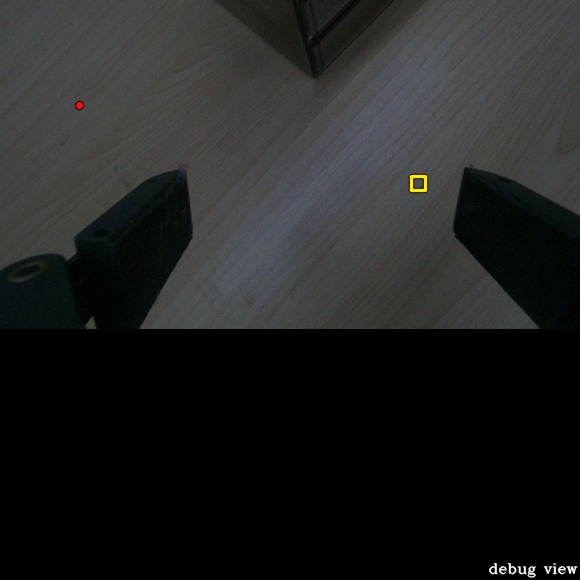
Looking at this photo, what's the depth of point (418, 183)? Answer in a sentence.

I'd estimate 17.6 centimeters.

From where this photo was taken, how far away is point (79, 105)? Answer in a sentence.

I'd estimate 24.2 centimeters.

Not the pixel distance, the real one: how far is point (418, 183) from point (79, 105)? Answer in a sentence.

They're about 26.5 centimeters apart.

